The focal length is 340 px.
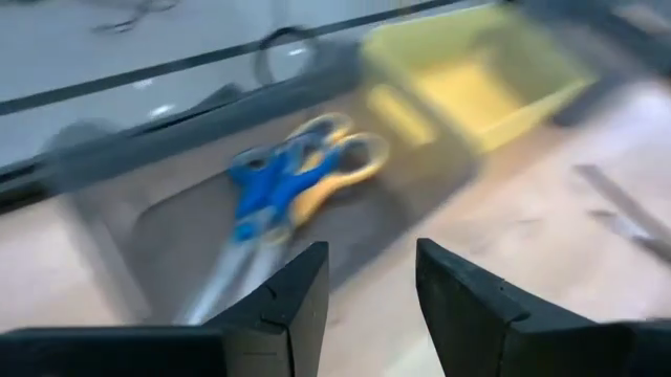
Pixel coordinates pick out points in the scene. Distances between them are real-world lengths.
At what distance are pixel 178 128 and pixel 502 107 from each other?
0.320 m

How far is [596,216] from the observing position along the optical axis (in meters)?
0.304

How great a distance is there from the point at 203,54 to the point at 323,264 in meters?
1.707

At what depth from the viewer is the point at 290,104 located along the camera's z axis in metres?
0.275

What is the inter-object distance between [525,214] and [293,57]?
61.27 inches

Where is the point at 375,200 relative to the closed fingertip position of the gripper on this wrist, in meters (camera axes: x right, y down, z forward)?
(0.019, -0.012, 0.155)

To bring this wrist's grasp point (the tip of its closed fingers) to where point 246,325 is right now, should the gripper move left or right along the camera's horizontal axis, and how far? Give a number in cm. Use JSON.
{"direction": "left", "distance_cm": 2.5}

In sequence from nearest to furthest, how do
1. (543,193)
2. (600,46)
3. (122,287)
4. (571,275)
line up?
(122,287) → (571,275) → (543,193) → (600,46)

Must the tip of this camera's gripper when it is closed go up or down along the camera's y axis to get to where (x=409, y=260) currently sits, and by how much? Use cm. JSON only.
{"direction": "down", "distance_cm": 3.0}

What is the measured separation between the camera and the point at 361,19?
197.6 centimetres

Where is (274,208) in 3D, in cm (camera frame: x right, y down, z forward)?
(-4.2, 1.1, 22.1)

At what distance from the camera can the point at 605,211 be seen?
0.311 m

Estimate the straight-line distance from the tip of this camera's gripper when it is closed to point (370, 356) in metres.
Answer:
0.121

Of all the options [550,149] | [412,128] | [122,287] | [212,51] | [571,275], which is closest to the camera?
[122,287]

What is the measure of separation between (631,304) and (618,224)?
77 millimetres

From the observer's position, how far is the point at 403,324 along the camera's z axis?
0.216 meters

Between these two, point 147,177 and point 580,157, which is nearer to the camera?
point 147,177

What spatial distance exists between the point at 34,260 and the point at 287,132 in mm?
186

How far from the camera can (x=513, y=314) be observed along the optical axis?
0.197 feet

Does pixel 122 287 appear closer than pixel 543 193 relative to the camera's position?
Yes

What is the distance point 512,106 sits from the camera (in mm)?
367

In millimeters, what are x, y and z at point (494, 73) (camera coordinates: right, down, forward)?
(175, -133, 379)

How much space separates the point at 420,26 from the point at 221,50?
1.507 m

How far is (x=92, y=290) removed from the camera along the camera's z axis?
0.635 ft

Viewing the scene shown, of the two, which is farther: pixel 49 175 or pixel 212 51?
pixel 212 51

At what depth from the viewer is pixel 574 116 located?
34.6 centimetres

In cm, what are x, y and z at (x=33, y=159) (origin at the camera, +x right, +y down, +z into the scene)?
(-19.6, -2.1, 21.5)
